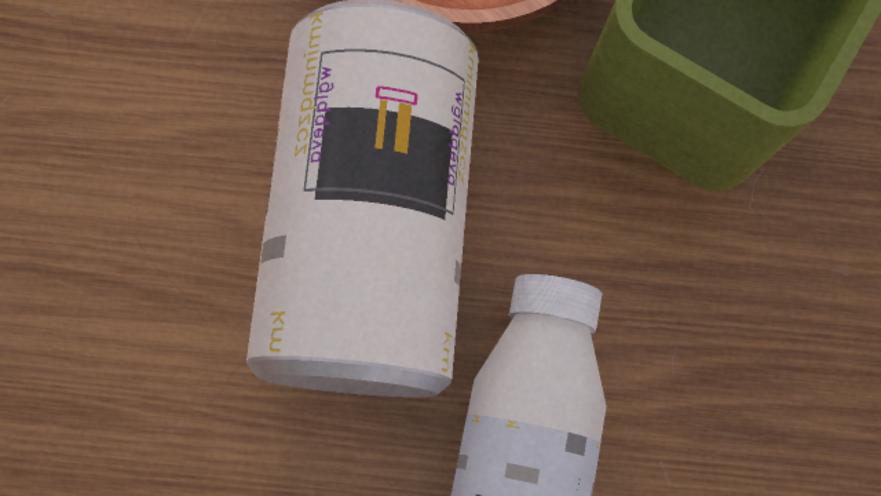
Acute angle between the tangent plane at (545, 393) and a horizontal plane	2 deg
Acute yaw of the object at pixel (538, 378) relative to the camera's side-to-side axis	78 deg
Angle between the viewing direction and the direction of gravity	14 deg
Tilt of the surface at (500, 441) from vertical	59 deg
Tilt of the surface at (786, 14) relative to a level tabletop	0 deg
